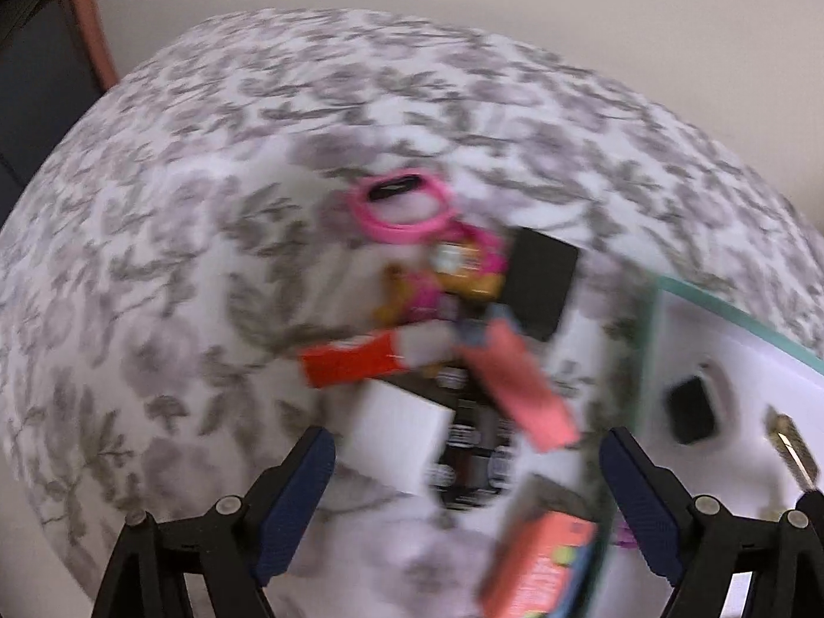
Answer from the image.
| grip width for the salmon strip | 24 millimeters. |
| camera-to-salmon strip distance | 145 millimeters. |
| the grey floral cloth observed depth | 197 millimeters. |
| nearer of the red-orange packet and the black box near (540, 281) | The red-orange packet. |
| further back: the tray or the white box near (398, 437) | The tray. |
